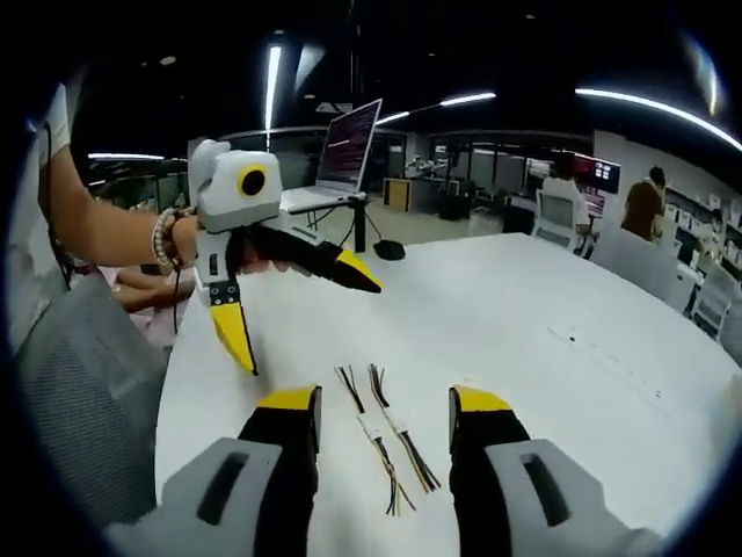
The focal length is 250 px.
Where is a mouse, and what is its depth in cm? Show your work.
Position in the image: (390, 250)
Edge pixels: (373, 247), (405, 253)
Size in the image = sqrt((405 - 373)^2 + (253 - 247)^2) = 33 px
True size: about 8.3 cm
Depth = focal length * true size / size in the image = 250 * 8.3 / 33 = 62.9 cm
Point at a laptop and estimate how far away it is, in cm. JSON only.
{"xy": [346, 147], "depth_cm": 60.2}
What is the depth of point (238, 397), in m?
0.23
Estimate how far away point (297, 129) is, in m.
4.68
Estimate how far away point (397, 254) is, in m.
0.60
